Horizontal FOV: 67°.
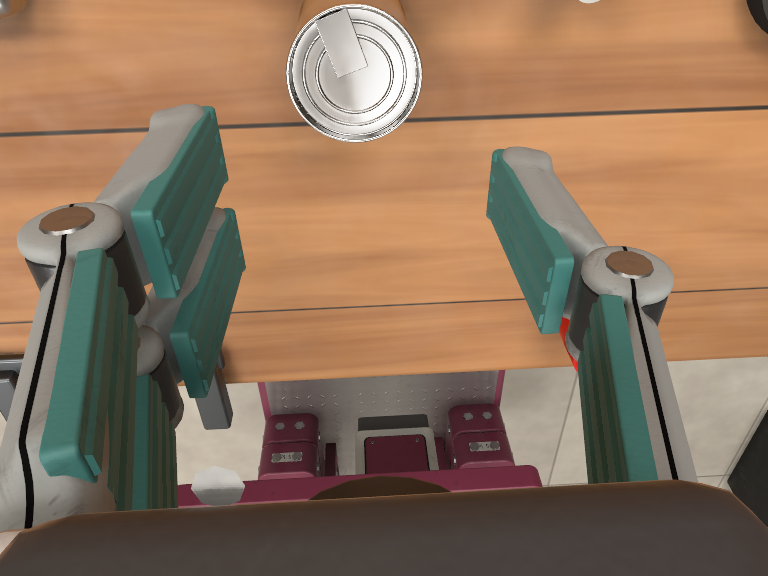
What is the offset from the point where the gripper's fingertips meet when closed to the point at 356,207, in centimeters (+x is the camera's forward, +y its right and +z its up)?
(24.6, -1.3, 3.7)

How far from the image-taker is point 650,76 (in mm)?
336

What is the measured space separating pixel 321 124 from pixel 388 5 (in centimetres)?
5.8

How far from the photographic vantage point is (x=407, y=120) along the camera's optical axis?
1.130 ft

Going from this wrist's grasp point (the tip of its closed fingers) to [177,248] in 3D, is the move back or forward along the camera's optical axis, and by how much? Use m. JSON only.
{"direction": "back", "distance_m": 0.030}

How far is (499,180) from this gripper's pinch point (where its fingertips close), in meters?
0.033

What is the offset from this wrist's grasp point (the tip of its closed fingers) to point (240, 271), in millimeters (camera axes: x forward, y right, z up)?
(17, -32, -11)

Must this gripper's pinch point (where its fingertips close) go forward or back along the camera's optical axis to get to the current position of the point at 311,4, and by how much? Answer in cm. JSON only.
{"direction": "forward", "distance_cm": 12.9}

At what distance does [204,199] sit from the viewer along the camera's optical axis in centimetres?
12.1

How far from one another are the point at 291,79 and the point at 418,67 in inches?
2.12

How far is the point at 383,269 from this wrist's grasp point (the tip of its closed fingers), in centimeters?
27.7

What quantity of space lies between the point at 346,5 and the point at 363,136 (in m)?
0.055

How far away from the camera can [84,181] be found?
35.7 centimetres

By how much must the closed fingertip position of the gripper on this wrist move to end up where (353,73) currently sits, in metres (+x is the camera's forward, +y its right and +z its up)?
(0.115, -0.008, 0.076)

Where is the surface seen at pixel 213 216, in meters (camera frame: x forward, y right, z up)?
(0.140, -0.041, 0.017)

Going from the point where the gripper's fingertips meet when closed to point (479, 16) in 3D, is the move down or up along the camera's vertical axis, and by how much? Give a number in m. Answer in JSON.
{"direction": "up", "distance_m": 0.130}

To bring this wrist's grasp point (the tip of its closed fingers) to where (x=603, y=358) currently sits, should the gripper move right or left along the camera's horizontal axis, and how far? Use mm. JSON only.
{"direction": "right", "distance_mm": 37}

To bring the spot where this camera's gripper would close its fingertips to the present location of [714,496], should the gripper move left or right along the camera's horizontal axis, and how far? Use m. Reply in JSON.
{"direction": "right", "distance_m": 0.018}

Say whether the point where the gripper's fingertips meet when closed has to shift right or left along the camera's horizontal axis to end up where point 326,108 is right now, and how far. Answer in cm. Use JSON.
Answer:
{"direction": "left", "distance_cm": 2.0}

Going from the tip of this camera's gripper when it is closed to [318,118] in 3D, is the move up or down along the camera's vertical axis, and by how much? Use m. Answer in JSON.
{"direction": "up", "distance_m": 0.060}
